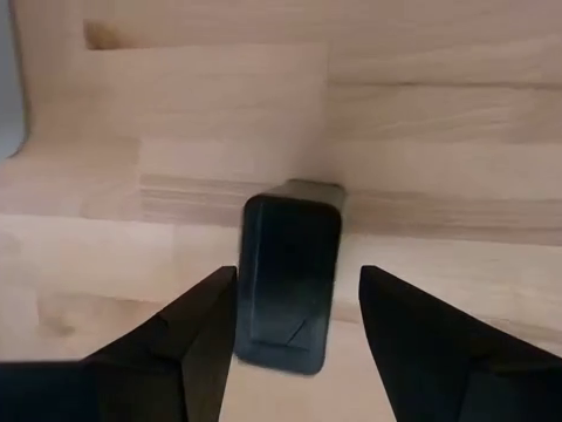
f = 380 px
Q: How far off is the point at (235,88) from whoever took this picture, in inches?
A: 7.5 in
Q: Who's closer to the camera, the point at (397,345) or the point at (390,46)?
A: the point at (397,345)
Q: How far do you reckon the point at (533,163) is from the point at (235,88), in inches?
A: 5.6 in
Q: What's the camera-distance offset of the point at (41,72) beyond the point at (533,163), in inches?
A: 1.5 in
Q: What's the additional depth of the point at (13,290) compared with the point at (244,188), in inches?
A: 1.5 in
